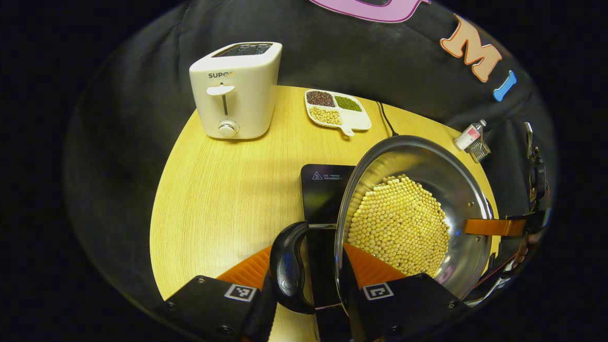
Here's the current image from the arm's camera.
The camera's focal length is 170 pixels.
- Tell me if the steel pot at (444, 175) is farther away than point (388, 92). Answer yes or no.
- no
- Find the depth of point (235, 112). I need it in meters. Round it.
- Maybe 0.21 meters.
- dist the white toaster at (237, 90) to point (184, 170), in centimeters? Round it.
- 16 centimeters or so.
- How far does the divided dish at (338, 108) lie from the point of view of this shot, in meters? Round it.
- The divided dish at (338, 108) sits about 0.36 meters away.
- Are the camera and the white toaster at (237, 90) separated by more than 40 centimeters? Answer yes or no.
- no
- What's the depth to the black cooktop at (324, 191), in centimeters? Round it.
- The black cooktop at (324, 191) sits about 20 centimeters away.
